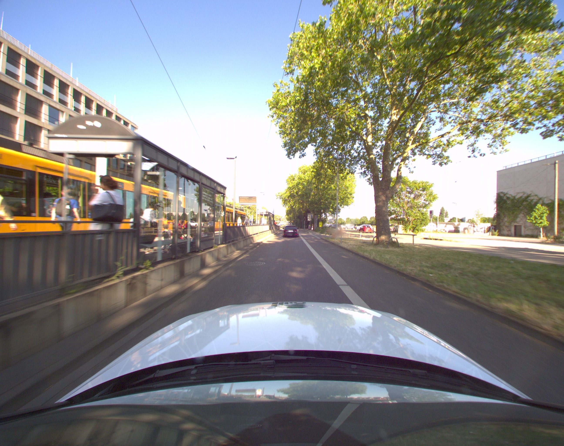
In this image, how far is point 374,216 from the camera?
1436cm

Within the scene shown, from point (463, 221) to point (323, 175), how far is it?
45709 mm

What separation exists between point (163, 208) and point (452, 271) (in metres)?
7.84

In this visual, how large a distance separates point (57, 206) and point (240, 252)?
6324mm

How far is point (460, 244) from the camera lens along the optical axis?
15308mm

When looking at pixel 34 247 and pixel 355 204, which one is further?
pixel 355 204

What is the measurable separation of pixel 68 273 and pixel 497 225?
66965mm

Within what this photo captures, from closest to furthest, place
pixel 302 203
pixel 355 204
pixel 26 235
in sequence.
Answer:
1. pixel 26 235
2. pixel 355 204
3. pixel 302 203

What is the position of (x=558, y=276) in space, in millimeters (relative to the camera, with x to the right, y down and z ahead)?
(6535, 1292, 5067)

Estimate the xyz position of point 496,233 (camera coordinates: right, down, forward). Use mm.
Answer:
(38111, 2061, 38223)

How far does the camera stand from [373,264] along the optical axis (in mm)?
7789

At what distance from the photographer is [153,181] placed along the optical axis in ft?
24.1

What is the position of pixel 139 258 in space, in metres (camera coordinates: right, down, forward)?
(-2.44, 0.61, 3.52)

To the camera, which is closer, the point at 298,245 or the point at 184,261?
the point at 184,261

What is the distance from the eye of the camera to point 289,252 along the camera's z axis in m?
11.4

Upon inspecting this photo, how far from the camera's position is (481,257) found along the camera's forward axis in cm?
865

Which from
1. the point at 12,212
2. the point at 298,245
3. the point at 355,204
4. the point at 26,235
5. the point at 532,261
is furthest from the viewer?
the point at 355,204

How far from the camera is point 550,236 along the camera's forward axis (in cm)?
2200

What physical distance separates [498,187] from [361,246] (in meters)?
56.3

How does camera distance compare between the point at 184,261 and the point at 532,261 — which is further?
the point at 532,261

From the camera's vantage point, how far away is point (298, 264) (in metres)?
7.65

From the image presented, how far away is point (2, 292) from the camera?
215 centimetres

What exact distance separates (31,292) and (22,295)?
0.06 meters
